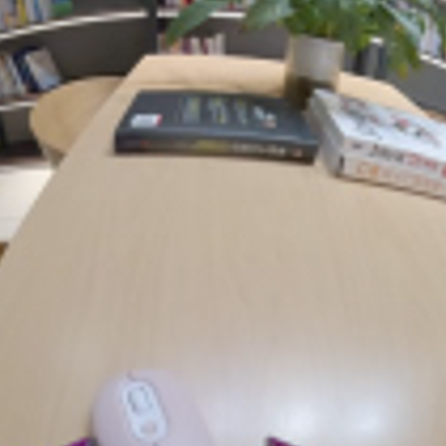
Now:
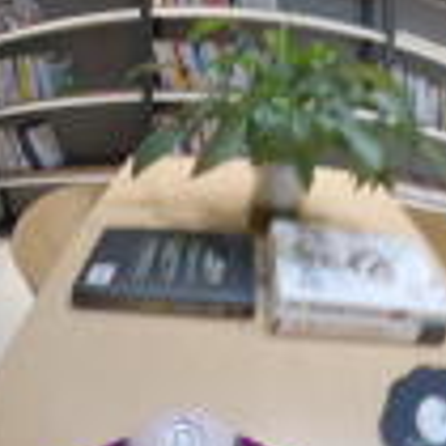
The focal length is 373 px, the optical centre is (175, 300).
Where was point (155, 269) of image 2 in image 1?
[204, 117]
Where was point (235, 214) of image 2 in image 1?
[268, 92]
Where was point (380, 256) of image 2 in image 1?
[421, 128]
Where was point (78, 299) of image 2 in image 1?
[121, 144]
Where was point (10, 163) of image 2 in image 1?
[6, 88]
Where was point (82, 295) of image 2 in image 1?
[127, 137]
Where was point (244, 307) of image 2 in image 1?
[304, 151]
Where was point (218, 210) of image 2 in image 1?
[250, 88]
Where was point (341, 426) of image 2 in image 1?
[427, 260]
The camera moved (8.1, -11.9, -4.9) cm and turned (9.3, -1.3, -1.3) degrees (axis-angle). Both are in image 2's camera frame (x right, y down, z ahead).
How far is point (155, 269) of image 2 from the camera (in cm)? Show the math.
In image 1: (204, 117)
Lens distortion: too large to triangulate
Depth by eye ≈ 52.0 cm
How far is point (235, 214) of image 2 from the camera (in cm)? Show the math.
In image 1: (268, 92)
Lens distortion: too large to triangulate
Depth by eye ≈ 71.4 cm
